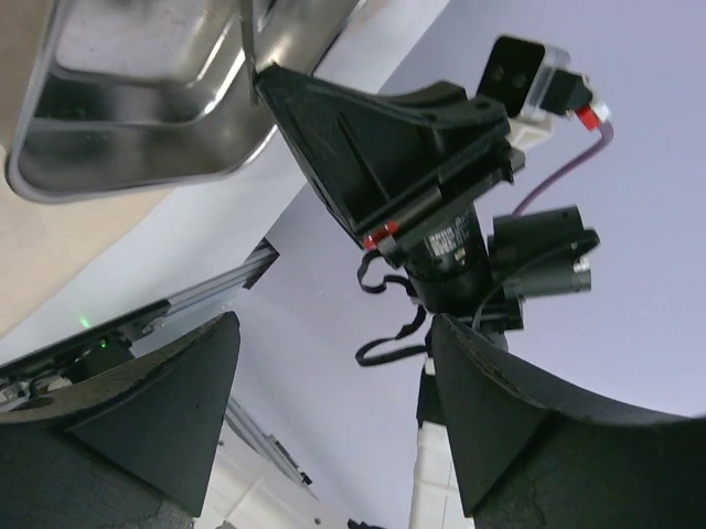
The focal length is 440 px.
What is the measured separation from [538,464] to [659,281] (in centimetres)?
52.2

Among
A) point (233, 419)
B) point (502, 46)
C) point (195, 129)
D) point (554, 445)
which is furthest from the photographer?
point (233, 419)

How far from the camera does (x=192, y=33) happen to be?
0.226 meters

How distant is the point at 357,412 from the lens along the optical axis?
72.0 centimetres

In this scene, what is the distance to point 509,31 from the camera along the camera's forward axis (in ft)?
1.567

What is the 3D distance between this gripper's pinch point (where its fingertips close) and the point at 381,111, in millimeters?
104

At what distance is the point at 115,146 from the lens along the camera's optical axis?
22.3 centimetres

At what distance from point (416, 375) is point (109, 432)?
614 millimetres

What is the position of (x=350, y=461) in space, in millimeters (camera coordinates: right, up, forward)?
(-1, -336, 756)

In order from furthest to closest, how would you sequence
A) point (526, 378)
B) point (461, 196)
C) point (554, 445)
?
point (461, 196) → point (526, 378) → point (554, 445)

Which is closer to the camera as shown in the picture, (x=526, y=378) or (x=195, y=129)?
(x=526, y=378)

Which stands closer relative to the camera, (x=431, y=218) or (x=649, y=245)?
(x=431, y=218)

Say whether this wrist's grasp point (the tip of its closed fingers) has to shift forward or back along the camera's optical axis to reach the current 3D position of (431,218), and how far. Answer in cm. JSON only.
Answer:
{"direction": "forward", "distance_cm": 7.5}

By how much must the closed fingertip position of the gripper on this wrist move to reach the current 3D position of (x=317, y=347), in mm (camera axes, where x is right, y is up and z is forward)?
(-51, -113, 574)

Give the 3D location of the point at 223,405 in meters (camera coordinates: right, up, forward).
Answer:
(-0.038, -0.040, 0.129)

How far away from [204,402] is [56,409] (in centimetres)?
4.8

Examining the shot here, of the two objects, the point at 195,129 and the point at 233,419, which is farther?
the point at 233,419

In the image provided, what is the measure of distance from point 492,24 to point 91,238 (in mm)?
463

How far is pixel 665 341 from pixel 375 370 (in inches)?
15.06

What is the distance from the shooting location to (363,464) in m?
0.744

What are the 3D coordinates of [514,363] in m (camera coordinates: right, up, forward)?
(0.036, -0.021, 0.095)

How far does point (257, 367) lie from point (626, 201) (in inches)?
24.70

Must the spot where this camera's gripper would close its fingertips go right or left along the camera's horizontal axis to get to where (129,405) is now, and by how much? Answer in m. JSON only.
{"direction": "left", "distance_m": 0.034}

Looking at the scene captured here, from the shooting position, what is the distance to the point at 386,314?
0.649 metres

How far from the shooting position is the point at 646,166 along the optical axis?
0.456 metres

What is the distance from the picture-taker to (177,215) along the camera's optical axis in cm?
37.2

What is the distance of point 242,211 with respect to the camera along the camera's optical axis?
47.0cm
